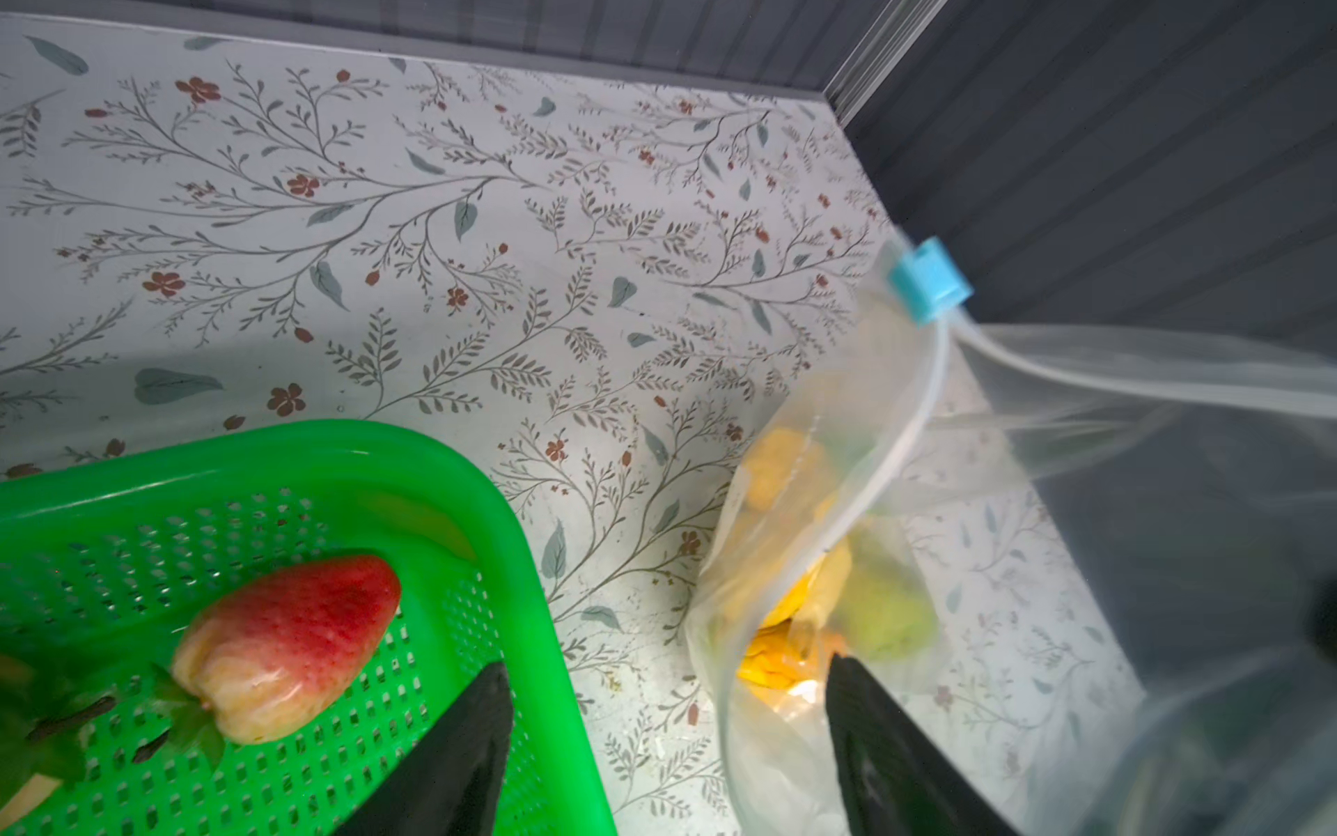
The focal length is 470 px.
Can you tell whether the strawberry is broader than 90 mm? Answer yes or no.
No.
From this vantage point, how far off is the strawberry?
About 177 mm.
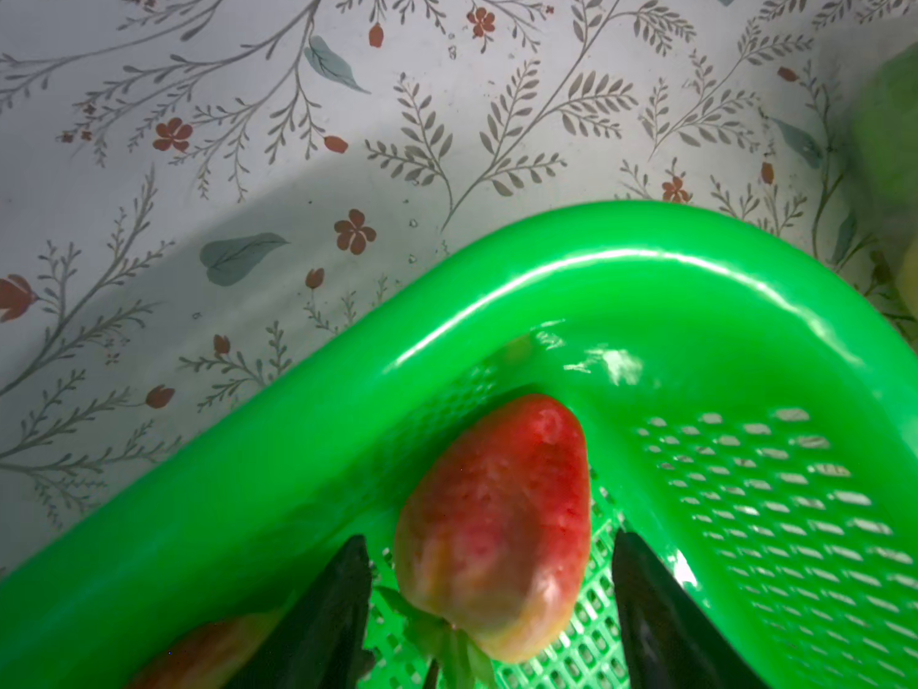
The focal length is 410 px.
Can you tell whether the red toy strawberry is broader than 30 mm? Answer yes or no.
Yes.
From this vantage point, how far off is the red toy strawberry?
About 113 mm.
